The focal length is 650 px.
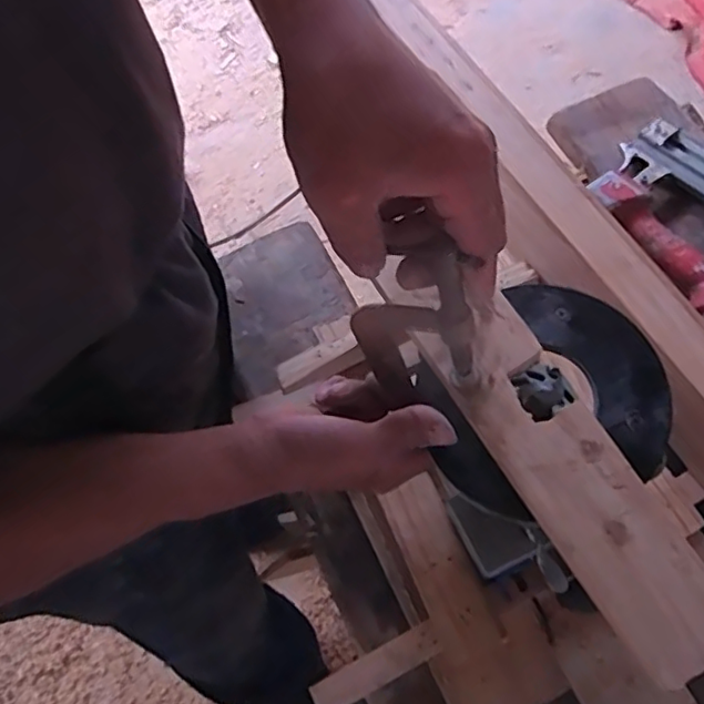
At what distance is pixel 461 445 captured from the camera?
398mm

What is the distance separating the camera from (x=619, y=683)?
3.518 ft

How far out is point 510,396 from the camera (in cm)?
38.5

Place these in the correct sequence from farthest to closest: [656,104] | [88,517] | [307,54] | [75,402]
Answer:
[656,104]
[75,402]
[88,517]
[307,54]

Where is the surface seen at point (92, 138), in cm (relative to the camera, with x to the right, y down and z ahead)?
(-11.1, -9.1, 28.3)

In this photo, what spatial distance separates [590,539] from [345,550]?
0.278 m

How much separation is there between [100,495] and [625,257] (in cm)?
44.0

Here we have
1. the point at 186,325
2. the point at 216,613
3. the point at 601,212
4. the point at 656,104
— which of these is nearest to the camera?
the point at 186,325

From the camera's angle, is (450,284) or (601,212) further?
(601,212)

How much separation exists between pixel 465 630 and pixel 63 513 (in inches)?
11.47

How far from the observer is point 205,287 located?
0.443 metres

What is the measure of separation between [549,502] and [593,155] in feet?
1.665

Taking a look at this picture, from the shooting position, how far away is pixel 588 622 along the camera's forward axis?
1.112 meters

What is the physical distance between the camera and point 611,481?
1.175ft

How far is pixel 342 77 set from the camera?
25.0 centimetres

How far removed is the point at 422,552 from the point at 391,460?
0.438 feet

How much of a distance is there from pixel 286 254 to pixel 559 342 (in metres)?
0.379

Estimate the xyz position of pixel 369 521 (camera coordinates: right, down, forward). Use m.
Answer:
(0.016, 0.150, 0.571)

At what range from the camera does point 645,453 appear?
38.5cm

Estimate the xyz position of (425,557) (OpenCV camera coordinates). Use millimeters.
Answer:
(57, 158, 497)

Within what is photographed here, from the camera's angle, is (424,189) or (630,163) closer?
(424,189)

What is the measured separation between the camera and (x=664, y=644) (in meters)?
0.325
